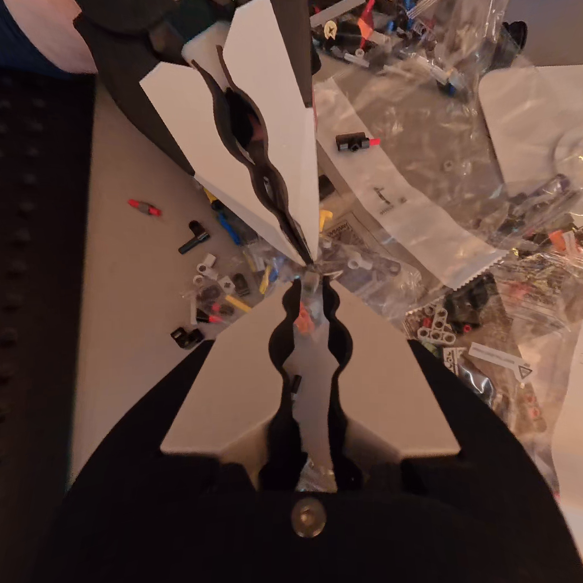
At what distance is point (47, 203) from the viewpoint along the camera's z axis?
0.219 m

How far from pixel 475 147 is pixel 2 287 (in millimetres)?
353

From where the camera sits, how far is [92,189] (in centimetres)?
24.4

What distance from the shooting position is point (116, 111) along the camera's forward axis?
266 millimetres

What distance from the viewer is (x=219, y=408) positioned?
0.235 feet

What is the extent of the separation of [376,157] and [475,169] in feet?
0.267

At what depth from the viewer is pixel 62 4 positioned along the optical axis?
197 mm

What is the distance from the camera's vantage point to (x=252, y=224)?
148 mm

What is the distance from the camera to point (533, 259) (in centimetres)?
18.6

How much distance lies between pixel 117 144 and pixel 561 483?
371mm

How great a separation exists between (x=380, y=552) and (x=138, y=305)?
211mm

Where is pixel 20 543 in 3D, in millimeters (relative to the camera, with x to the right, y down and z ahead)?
(-139, 131, 156)

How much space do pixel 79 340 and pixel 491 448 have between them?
235mm

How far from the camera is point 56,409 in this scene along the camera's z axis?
0.605 feet

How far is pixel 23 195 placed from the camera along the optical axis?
0.219 meters

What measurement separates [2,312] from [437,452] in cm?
24.5

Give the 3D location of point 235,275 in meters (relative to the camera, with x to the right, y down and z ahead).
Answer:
(-0.038, -0.010, 0.216)

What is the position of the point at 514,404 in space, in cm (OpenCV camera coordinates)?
(13.3, 6.8, 16.3)
